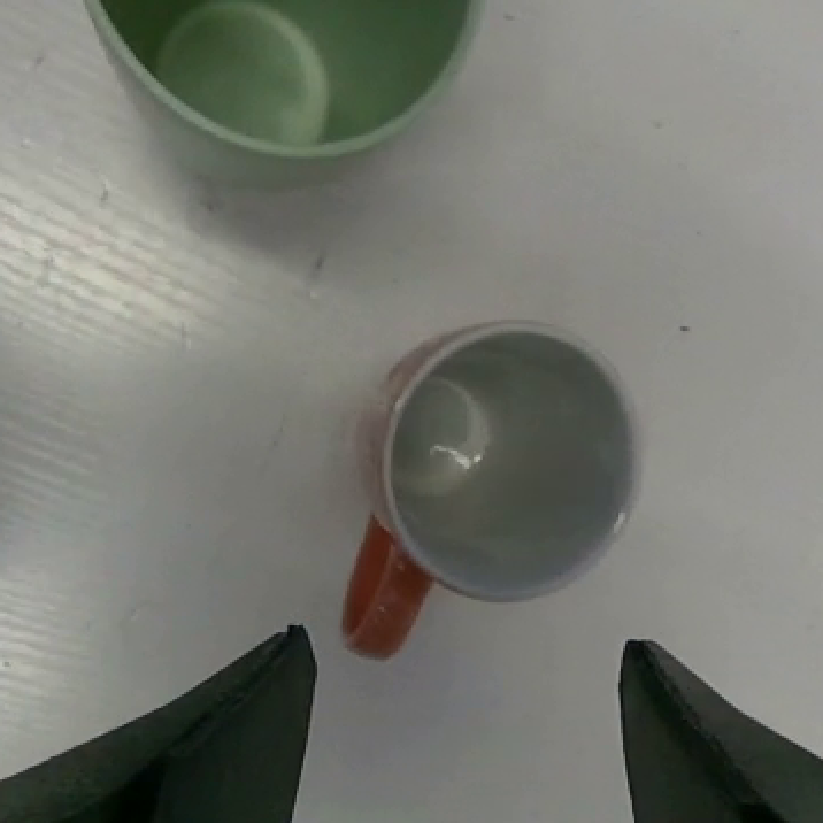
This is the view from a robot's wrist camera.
To be in line with the pale green cup near <265, 88>, the fingertips should slide sixty-six millimetres left.
The forward distance from the fingertips along the tool axis to the orange mug near <500, 463> is one hundred thirty-one millimetres.
Looking down the gripper's axis, the fingertips are behind the pale green cup near <265, 88> by one hundred ninety-one millimetres.
